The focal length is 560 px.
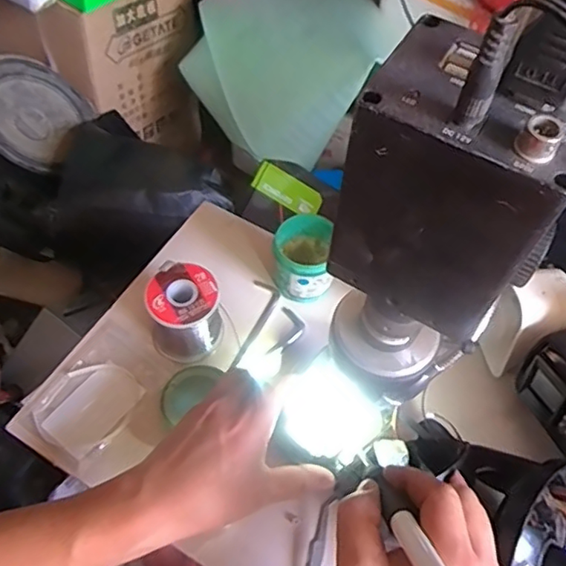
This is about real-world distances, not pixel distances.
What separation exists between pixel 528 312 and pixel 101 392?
0.369 meters

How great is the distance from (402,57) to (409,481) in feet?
0.811

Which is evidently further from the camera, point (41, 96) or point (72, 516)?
point (41, 96)

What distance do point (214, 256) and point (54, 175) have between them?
388 mm

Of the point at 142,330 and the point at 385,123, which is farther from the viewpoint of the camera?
the point at 142,330

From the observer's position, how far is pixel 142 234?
0.840 metres

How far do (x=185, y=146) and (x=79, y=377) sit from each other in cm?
79.3

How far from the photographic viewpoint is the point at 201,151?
1290mm

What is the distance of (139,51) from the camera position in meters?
0.968

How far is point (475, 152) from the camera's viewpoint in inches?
6.01

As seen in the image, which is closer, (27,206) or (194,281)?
(194,281)

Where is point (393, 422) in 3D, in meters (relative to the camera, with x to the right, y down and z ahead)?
(0.089, 0.112, 0.451)

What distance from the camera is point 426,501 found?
31.3cm

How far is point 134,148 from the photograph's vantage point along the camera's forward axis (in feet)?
2.942

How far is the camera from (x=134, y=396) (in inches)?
19.55

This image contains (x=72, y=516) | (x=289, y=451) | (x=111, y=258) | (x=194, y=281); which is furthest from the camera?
(x=111, y=258)

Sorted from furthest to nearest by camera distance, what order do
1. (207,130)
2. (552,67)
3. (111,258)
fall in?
(207,130), (111,258), (552,67)

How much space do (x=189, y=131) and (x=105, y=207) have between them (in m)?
0.443

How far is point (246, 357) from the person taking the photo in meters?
0.530

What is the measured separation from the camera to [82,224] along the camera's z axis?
800 mm

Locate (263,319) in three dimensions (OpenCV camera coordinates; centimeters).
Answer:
(-1.9, 3.6, 54.7)

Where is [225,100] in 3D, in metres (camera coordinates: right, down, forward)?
(-0.095, -0.301, 0.925)

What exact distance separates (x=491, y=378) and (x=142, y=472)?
31.7 cm
